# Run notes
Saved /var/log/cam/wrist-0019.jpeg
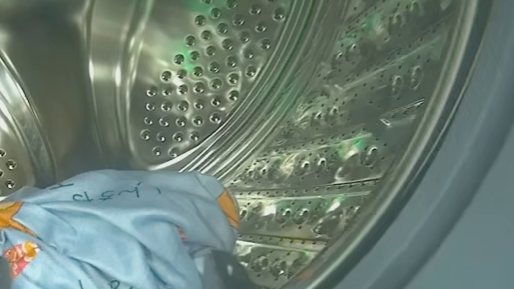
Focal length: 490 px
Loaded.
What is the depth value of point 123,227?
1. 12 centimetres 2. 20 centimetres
2.
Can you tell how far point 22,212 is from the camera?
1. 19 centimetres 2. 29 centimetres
1.
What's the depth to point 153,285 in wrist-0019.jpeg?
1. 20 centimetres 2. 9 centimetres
1.
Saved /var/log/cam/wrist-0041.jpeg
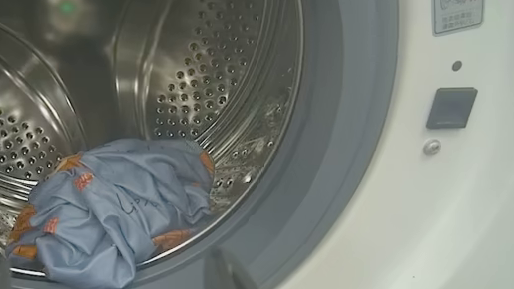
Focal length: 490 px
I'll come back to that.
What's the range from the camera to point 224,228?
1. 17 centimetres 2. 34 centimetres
2.
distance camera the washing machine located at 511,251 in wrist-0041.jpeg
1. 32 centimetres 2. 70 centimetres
1.
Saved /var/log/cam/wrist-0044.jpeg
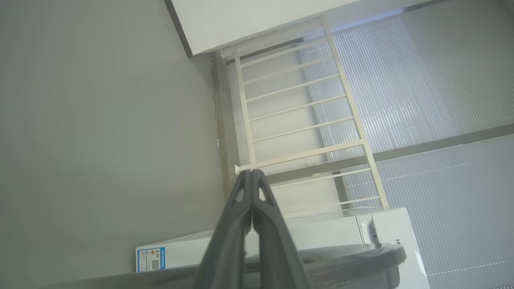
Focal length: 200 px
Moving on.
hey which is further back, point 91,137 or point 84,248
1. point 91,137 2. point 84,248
1.
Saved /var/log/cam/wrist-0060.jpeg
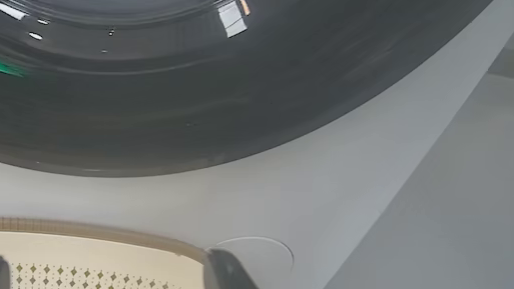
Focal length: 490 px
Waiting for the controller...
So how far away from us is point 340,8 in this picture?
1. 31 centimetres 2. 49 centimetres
1.
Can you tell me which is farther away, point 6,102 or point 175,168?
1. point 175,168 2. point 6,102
1.
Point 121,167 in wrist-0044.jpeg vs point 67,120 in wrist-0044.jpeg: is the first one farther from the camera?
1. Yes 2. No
1.
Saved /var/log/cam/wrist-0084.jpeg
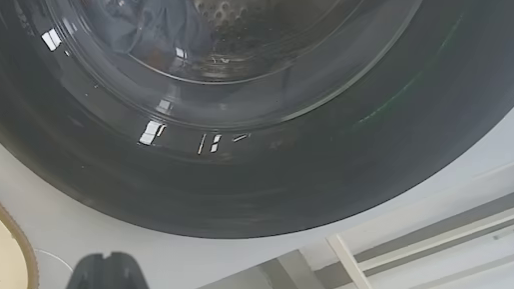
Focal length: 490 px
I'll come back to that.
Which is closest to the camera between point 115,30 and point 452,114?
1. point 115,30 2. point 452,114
2.
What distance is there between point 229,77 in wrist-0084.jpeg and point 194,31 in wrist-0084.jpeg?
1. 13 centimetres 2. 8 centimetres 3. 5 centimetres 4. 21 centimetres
2.
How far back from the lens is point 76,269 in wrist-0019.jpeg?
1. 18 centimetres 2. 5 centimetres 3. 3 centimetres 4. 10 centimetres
1.
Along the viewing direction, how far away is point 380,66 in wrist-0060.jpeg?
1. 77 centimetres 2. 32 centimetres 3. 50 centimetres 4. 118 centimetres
2.
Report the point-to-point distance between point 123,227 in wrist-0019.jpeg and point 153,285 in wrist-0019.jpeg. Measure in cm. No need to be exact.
3 centimetres
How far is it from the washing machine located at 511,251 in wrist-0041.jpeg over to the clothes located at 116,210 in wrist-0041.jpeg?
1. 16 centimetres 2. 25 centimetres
2.
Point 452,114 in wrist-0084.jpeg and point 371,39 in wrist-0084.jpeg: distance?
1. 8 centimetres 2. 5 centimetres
1.
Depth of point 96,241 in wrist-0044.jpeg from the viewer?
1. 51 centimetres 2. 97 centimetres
1.
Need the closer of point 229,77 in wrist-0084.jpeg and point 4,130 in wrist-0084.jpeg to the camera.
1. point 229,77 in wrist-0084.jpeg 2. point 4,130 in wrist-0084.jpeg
2.
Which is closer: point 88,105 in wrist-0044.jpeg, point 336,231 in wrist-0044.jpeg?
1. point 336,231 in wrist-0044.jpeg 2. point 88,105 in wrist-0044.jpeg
1.
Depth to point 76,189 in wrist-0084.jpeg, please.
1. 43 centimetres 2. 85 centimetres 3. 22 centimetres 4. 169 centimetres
1.
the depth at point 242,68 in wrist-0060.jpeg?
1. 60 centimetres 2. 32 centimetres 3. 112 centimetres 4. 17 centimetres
2.
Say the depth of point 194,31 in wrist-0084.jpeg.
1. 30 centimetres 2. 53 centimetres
2.
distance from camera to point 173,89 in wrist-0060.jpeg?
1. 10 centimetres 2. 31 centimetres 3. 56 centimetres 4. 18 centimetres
2.
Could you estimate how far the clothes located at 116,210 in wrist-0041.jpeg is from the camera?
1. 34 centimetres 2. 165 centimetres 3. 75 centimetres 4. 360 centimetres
1.
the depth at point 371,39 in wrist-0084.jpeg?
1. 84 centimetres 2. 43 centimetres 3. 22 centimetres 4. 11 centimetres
2.
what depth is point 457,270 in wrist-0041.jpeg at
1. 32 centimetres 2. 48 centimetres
1.
